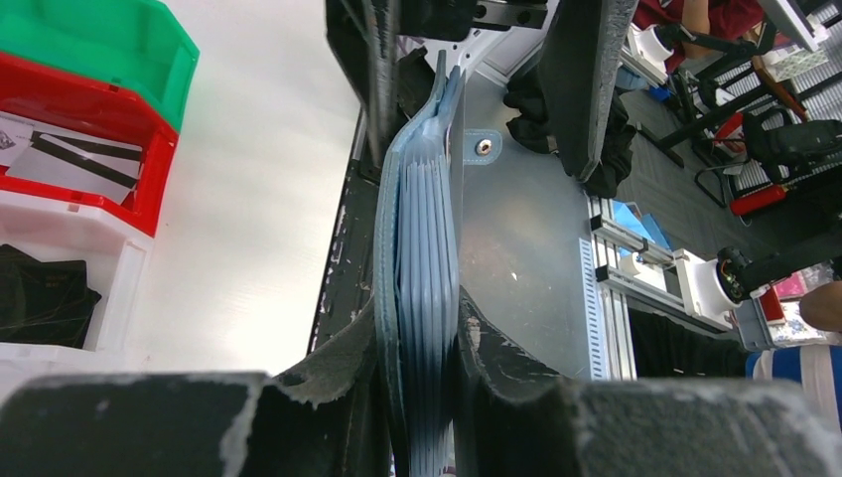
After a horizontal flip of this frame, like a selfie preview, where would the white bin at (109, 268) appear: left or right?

right

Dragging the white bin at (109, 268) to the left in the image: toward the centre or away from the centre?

away from the centre

